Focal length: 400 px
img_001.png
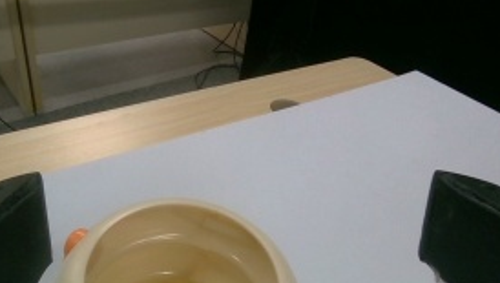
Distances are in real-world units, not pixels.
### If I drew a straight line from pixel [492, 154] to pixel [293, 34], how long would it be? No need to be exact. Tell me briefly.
Looks like 1142 millimetres.

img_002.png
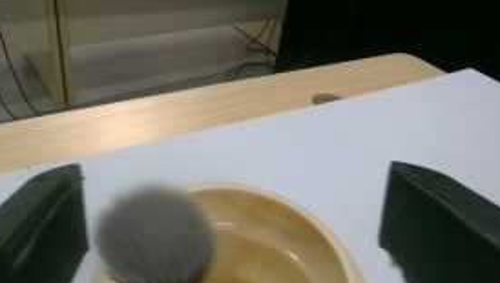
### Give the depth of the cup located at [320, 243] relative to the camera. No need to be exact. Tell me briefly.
Estimated at 160 millimetres.

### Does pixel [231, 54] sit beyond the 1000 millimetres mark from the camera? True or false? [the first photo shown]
True.

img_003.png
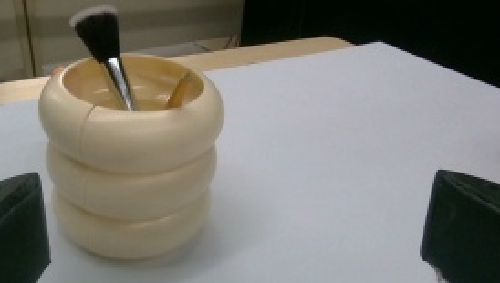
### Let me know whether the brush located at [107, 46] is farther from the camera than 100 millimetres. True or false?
True.

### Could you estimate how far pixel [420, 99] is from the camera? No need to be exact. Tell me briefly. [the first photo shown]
Somewhere near 571 millimetres.

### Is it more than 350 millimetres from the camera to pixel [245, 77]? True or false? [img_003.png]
True.

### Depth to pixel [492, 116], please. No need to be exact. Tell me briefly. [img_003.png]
Pixel [492, 116] sits about 512 millimetres away.

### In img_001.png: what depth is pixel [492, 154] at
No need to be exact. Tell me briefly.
486 millimetres or so.

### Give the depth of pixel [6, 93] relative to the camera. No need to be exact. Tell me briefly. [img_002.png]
Maybe 1357 millimetres.

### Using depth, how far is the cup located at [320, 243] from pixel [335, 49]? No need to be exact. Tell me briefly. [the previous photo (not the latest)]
About 1501 millimetres apart.

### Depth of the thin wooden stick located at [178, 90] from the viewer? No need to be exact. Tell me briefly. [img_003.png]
About 241 millimetres from the camera.

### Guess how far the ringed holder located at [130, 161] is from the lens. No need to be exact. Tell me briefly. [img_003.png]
Maybe 185 millimetres.

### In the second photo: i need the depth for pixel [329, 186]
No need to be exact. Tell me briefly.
It's about 339 millimetres away.

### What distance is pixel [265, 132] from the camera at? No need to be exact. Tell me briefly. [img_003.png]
I'd say 390 millimetres.

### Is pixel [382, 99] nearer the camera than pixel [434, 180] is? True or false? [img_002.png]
False.

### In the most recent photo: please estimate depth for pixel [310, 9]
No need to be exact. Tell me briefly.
1553 millimetres.

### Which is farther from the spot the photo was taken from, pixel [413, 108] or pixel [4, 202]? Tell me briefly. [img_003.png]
Looks like pixel [413, 108].

